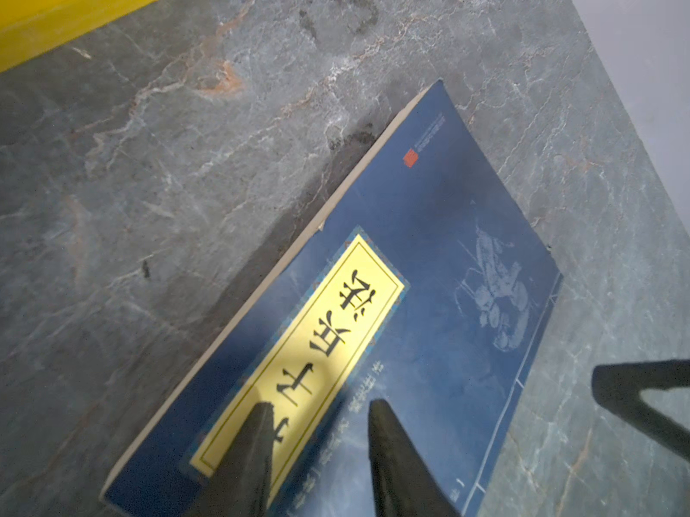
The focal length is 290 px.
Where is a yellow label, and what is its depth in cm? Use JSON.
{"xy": [297, 379], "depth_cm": 10.1}
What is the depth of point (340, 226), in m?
0.116
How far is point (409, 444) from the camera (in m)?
0.074
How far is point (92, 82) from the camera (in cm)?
10.1
